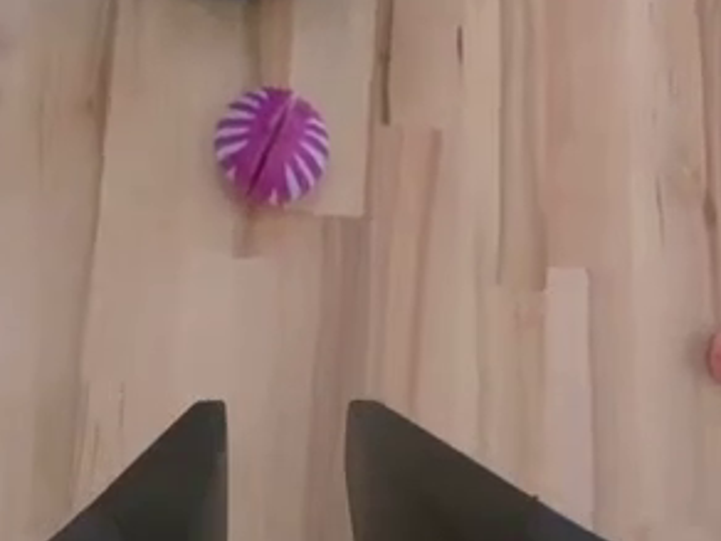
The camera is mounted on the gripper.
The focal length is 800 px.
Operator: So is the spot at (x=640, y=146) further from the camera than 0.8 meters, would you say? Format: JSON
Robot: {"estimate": false}
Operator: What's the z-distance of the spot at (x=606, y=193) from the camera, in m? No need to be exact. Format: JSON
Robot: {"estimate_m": 0.45}
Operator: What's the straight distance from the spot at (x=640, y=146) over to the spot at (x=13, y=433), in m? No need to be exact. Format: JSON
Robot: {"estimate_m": 0.36}
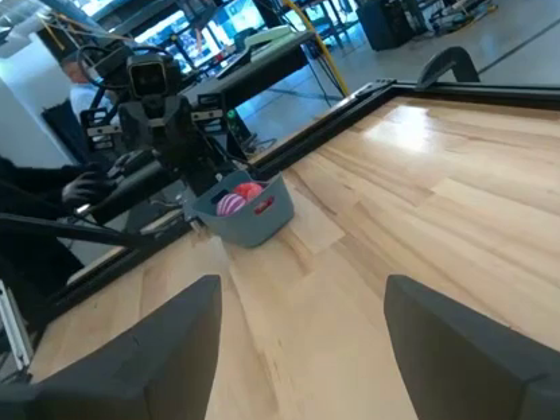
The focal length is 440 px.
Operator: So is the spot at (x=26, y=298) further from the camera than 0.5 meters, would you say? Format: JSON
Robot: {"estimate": true}
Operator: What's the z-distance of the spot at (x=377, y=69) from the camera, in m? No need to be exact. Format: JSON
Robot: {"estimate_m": 4.34}
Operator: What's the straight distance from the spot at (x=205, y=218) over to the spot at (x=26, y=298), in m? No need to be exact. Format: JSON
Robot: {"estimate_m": 0.36}
